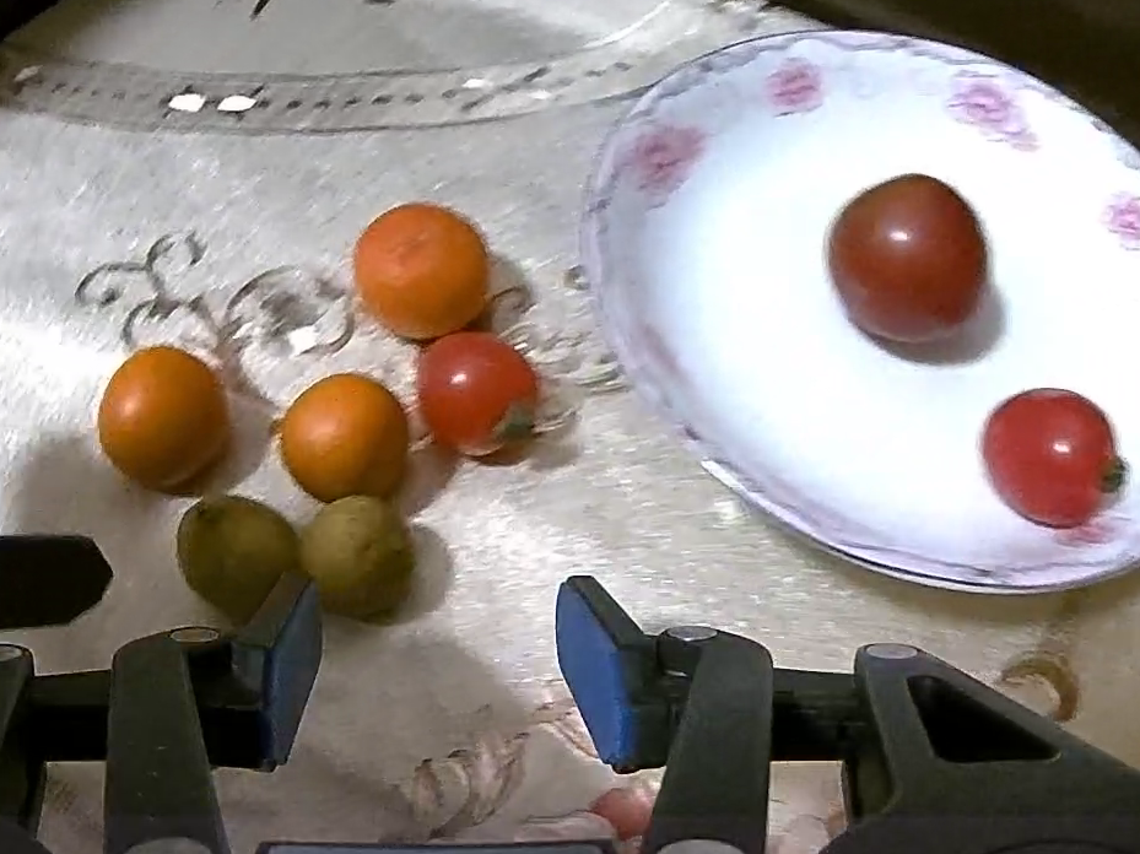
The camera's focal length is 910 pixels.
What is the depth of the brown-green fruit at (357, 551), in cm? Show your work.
Physical span: about 2.6 cm
Edges: (357, 496), (357, 617)
Span in the image = 617 - 496 = 121 px
Distance from the camera = focal length * physical span / span in the image = 910 * 2.6 / 121 = 19.6 cm
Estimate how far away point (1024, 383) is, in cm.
20.1
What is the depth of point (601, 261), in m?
0.21
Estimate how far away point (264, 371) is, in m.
0.24
